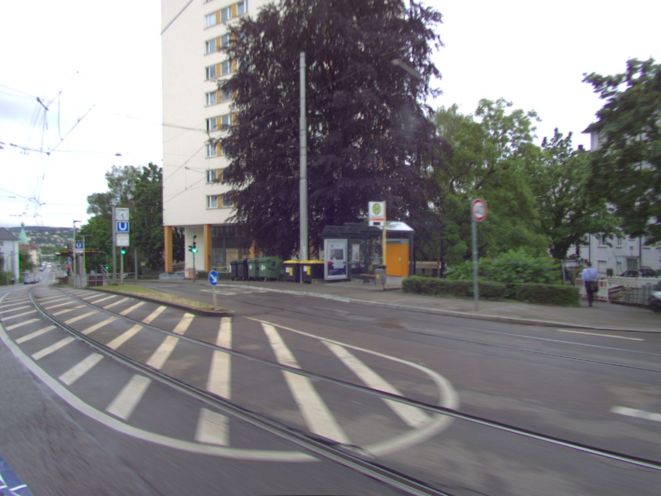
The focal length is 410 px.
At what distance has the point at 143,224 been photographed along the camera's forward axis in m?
54.9

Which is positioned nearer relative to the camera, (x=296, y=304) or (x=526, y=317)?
(x=526, y=317)

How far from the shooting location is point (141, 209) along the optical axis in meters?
54.4

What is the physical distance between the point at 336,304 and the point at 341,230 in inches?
373

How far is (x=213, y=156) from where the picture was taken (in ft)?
140

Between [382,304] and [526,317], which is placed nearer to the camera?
[526,317]

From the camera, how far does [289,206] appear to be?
88.4 ft

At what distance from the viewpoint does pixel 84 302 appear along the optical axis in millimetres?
11948

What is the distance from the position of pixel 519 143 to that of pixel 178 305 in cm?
2440

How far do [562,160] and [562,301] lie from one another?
23.6 m

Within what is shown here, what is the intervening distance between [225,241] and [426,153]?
2744 centimetres

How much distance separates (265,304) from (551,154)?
29.4 meters

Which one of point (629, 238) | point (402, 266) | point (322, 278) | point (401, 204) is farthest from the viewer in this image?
point (629, 238)

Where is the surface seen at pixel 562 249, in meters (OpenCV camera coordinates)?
(17.71, 0.15, 32.39)

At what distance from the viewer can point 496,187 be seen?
25719 mm

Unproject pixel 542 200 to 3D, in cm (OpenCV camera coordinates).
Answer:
(1507, -327, 3007)

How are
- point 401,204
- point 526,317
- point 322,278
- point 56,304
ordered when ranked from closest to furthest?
point 526,317, point 56,304, point 322,278, point 401,204

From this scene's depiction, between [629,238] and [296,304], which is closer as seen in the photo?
[296,304]

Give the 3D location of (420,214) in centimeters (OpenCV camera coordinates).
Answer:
(537, -193, 2494)

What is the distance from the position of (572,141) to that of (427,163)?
13682 millimetres

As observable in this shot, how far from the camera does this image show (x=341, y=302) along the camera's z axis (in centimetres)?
1242

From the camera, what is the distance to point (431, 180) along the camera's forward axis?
27.2 metres

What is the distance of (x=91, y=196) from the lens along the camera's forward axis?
214 feet
